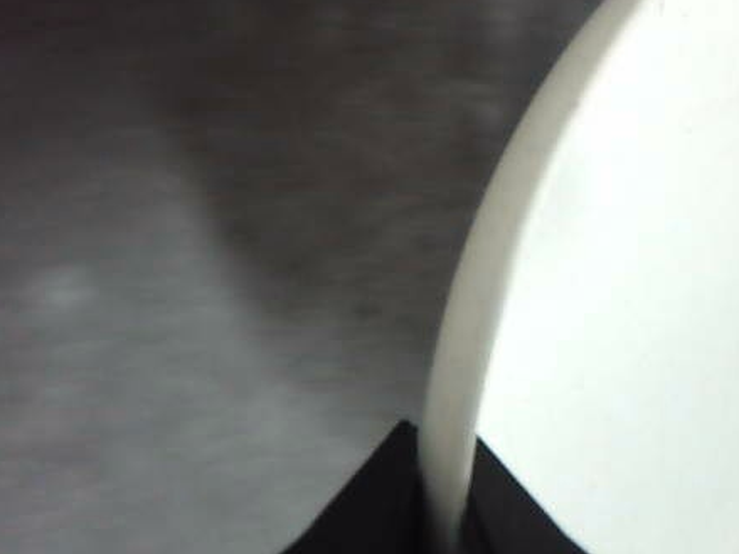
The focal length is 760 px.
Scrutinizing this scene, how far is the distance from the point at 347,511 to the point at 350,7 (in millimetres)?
149

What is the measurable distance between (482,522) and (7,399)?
13.1 centimetres

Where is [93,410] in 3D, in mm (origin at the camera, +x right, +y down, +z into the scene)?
(-65, 32, 190)

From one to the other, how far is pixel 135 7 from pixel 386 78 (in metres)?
0.067

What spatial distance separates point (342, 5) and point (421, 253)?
7.3 centimetres

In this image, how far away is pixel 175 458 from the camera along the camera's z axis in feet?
0.658

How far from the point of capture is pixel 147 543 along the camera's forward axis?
0.657ft

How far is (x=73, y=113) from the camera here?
178 mm

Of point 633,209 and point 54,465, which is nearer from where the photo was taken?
point 633,209

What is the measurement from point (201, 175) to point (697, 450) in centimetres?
13.7

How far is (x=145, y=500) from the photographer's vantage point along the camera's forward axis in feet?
0.651

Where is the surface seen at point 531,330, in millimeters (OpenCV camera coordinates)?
(27, 9, 128)

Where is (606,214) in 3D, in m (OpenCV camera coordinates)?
(0.043, -0.011, 0.137)

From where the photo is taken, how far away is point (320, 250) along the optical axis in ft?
0.690

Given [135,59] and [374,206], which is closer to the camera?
[135,59]

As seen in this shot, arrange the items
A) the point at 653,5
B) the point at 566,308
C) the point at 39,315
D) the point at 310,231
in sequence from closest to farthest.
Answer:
the point at 653,5 → the point at 566,308 → the point at 39,315 → the point at 310,231

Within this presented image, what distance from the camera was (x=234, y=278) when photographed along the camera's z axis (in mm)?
200

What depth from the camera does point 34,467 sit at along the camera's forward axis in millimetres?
186

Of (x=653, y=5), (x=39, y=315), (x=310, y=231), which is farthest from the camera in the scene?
(x=310, y=231)

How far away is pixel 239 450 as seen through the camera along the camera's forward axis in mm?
208

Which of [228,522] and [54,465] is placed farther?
[228,522]

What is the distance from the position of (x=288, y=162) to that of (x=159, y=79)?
3.7 cm

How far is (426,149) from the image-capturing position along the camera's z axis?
22.2cm
